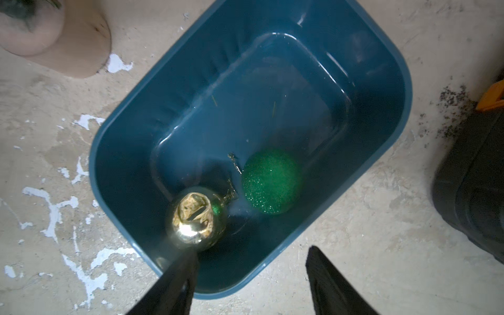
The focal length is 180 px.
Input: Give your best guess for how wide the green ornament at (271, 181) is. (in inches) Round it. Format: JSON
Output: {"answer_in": 2}
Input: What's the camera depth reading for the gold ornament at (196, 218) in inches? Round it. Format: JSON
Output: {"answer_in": 6}
